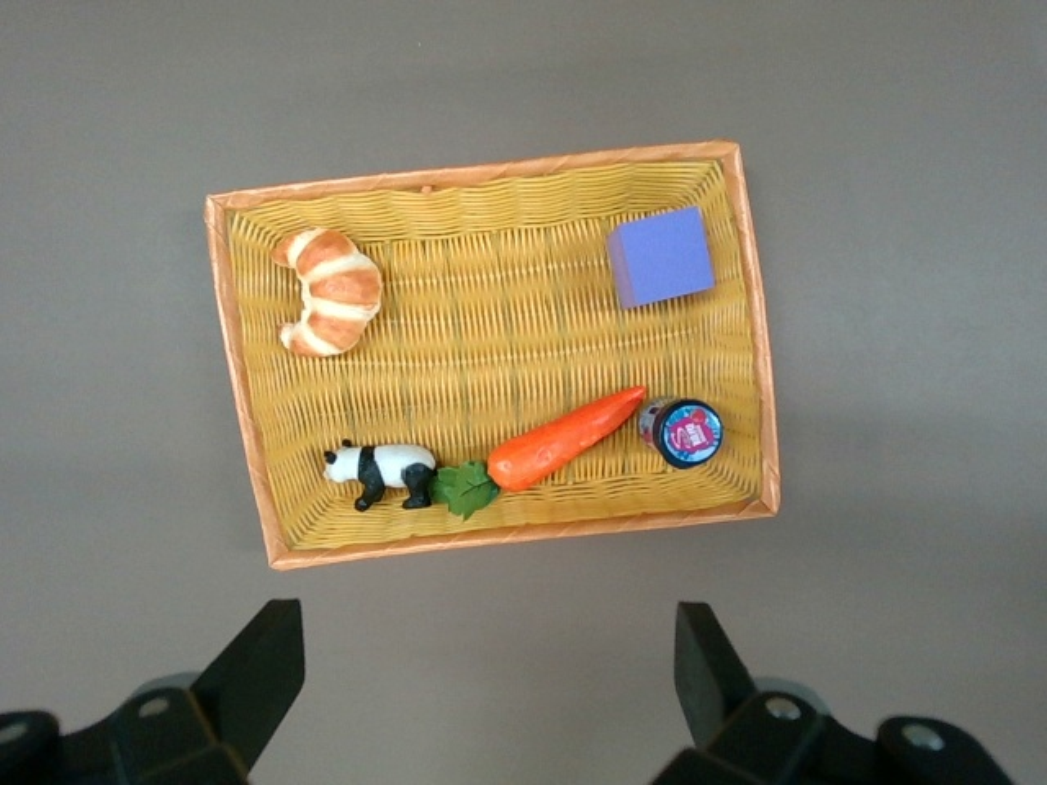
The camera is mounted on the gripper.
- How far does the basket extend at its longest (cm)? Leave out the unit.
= 40.1
